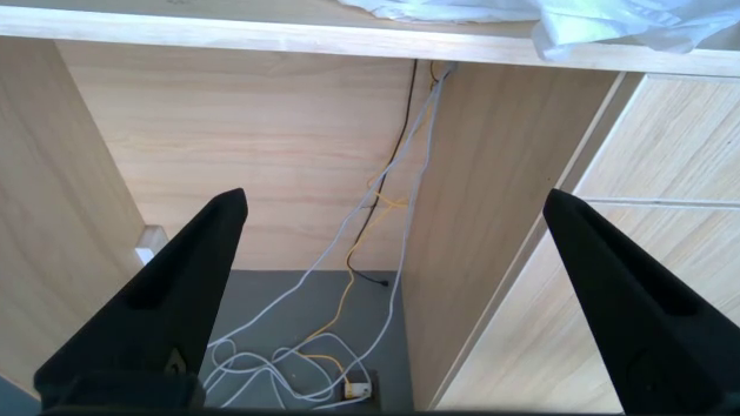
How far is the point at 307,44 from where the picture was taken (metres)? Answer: The camera is 0.258 m from the point at 307,44.
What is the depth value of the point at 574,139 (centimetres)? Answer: Approximately 36.9 cm.
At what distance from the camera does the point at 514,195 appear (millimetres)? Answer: Somewhere near 485 mm.
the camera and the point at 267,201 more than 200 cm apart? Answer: no
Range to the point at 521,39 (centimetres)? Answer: That's 26.9 cm.
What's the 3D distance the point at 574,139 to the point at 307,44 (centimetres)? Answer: 26.1 cm
